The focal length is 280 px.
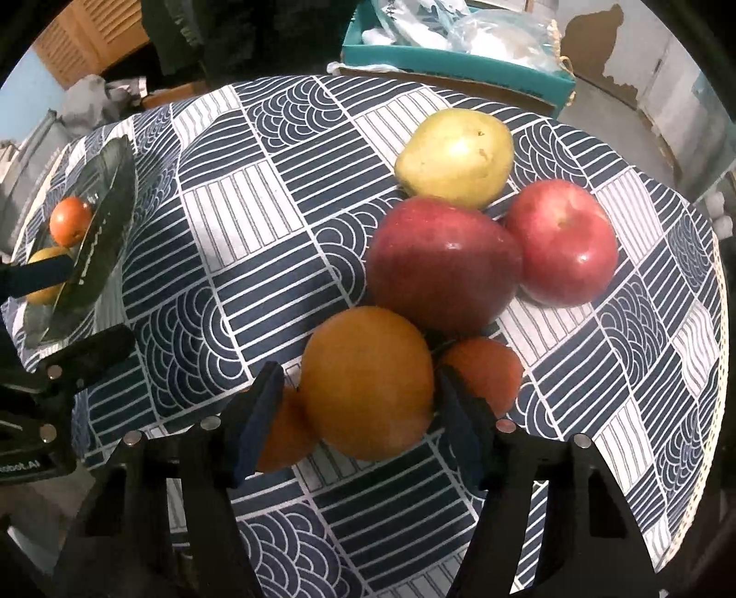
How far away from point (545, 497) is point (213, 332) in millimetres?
233

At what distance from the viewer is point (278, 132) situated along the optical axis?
7.74 inches

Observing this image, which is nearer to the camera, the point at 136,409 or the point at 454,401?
the point at 454,401

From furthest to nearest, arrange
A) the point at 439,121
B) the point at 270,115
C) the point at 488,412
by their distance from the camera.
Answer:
1. the point at 270,115
2. the point at 439,121
3. the point at 488,412

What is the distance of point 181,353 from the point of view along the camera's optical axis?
15.4 centimetres

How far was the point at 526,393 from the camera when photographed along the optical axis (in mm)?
139

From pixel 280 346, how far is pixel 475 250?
116 mm

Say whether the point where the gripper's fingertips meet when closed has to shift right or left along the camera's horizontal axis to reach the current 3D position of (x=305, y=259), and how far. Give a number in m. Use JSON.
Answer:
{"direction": "left", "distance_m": 0.032}

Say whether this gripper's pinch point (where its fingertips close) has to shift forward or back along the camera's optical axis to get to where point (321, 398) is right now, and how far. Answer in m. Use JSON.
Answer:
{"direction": "back", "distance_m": 0.038}

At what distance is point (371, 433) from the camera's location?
0.086 m

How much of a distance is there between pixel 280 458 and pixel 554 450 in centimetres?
10.5

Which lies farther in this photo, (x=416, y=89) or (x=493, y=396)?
(x=416, y=89)

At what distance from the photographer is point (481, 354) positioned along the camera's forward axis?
0.112 metres

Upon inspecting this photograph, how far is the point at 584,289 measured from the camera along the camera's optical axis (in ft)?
0.349

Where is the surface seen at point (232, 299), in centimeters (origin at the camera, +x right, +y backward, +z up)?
(-7.7, -16.5, -0.1)

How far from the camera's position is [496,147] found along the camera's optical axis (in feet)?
0.400

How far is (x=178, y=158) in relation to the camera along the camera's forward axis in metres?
0.199

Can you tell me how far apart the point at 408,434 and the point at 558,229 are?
4.57 inches

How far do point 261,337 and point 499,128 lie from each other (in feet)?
0.602

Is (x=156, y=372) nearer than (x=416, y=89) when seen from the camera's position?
Yes

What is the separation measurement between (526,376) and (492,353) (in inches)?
2.24

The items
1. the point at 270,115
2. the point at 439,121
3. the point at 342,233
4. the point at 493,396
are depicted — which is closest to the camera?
the point at 493,396

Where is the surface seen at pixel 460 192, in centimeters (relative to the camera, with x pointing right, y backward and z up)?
(5.5, -13.6, 5.6)

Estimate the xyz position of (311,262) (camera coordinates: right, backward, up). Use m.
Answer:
(-0.027, -0.172, 0.021)

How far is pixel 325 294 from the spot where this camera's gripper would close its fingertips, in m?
0.056

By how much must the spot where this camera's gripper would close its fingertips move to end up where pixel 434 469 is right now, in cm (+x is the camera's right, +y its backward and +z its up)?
(4.2, 0.0, -5.7)

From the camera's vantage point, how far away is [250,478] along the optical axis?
0.426 ft
